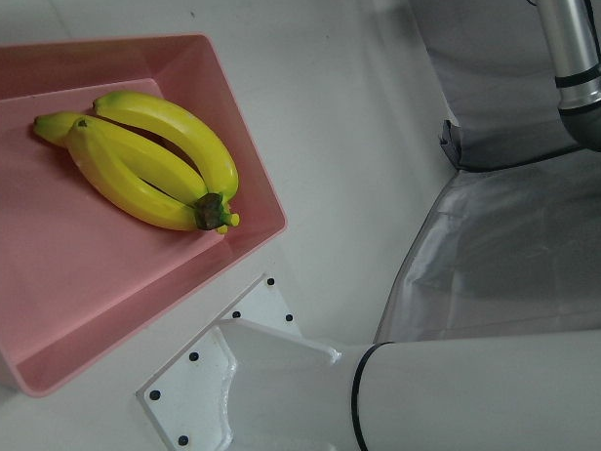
How far is the spot at pixel <196, 218> from where the picture was taken? Give it in cm. Tell me briefly. -> It's about 47.5 cm away.
depth from camera for the spot at pixel <346, 319>
Give it in cm. Tell me briefly. -> That's 78.8 cm.
What's the depth of the spot at pixel <196, 348> in this frame? Give it in cm. Tell me briefly. -> It's 51.6 cm away.
